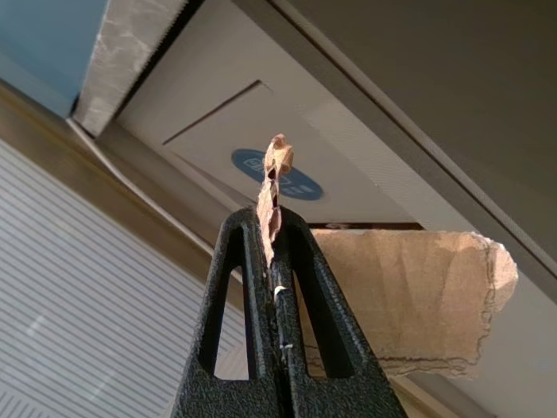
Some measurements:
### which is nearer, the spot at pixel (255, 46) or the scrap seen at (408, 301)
The scrap seen at (408, 301).

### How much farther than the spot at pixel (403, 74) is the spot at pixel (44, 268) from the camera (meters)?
0.380 m.

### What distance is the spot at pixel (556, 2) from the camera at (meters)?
0.396 m.

